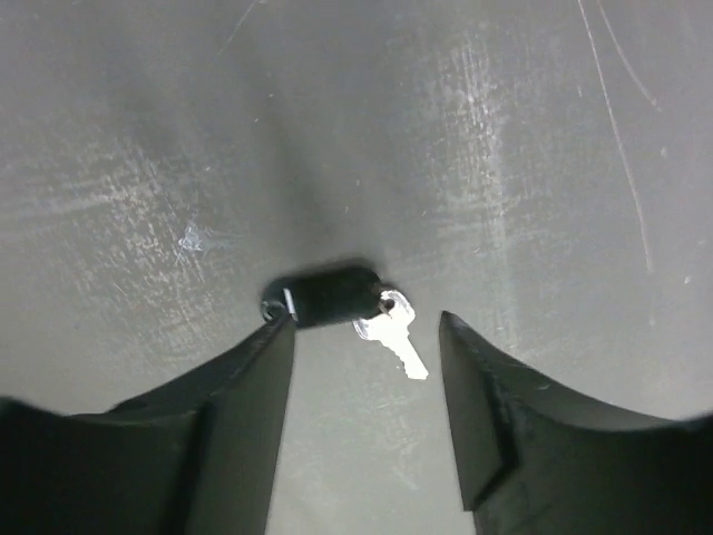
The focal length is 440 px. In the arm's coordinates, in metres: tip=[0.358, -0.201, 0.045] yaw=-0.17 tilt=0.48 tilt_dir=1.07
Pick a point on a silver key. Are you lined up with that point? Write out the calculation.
Silver key: pixel (387, 328)
Where the gripper would land: (355, 294)
Gap right in the image ≈ 0.014 m
Gap up in the image ≈ -0.022 m
Image right, in the arm's axes = (cos(yaw), sin(yaw)) = (cos(-0.17), sin(-0.17)) = (0.986, -0.169)
Image up, in the arm's axes = (-sin(yaw), cos(yaw)) = (0.169, 0.986)
Move = gap right × image right + gap up × image up = 0.014 × (0.986, -0.169) + (-0.022) × (0.169, 0.986) = (0.010, -0.024) m
New position = tip + move = (0.358, -0.201) + (0.010, -0.024) = (0.368, -0.225) m
Distance to move = √(0.010² + (-0.024)²) = 0.026 m
Lined up (within 0.02 m)? 0.026 ≥ 0.02, so no
